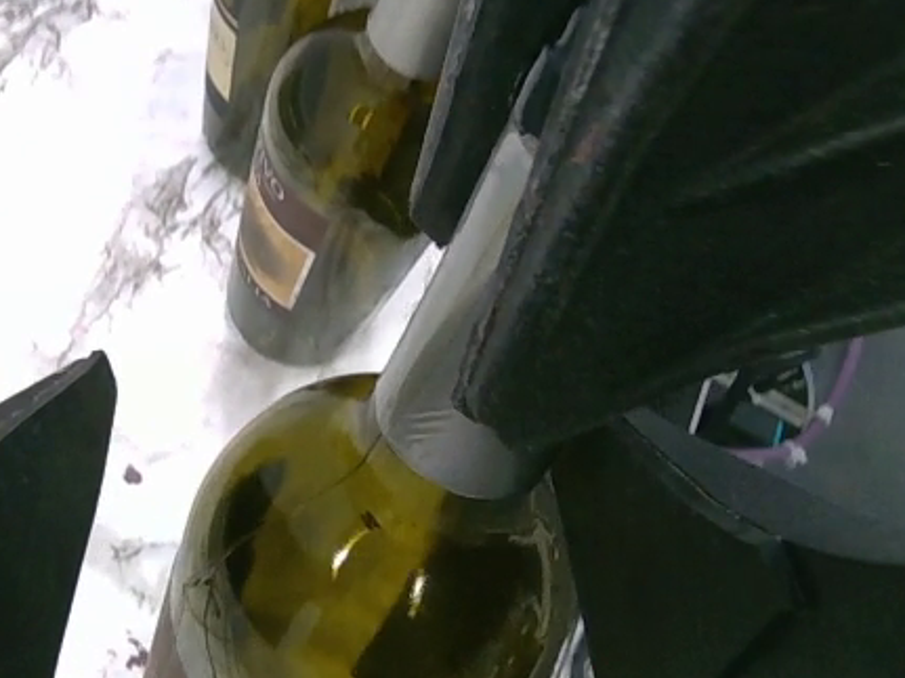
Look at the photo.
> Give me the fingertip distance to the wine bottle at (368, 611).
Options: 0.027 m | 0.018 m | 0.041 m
0.041 m
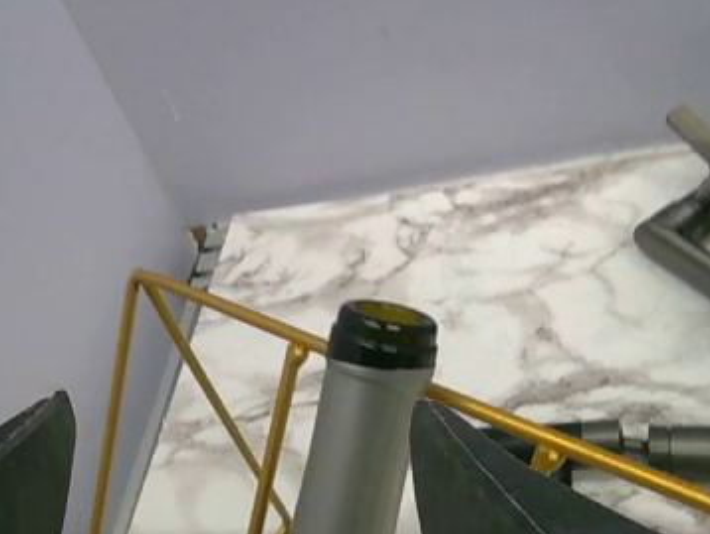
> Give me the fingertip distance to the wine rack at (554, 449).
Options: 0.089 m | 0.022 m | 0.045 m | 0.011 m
0.089 m
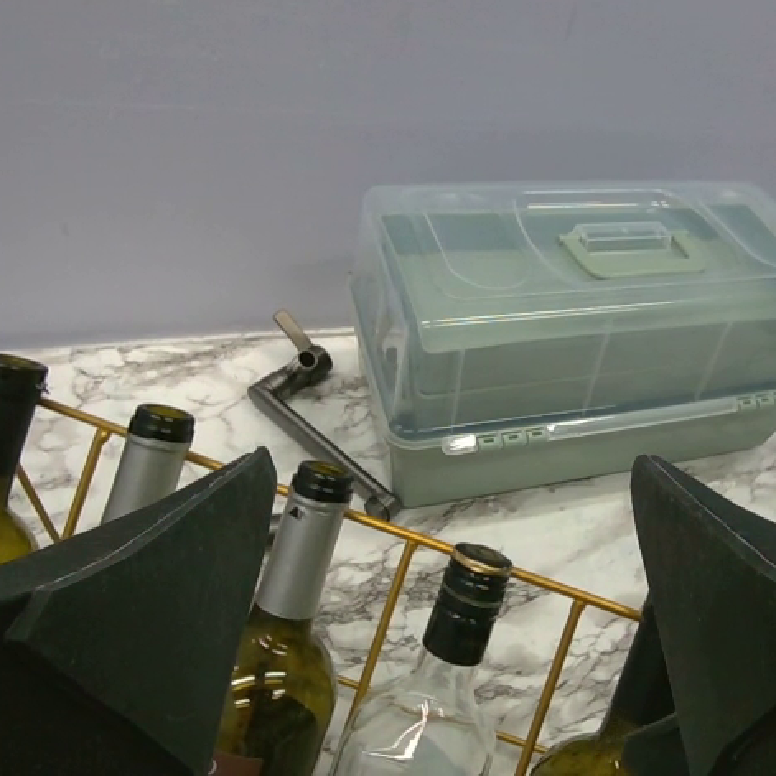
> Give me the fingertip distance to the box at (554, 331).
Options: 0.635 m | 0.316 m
0.316 m
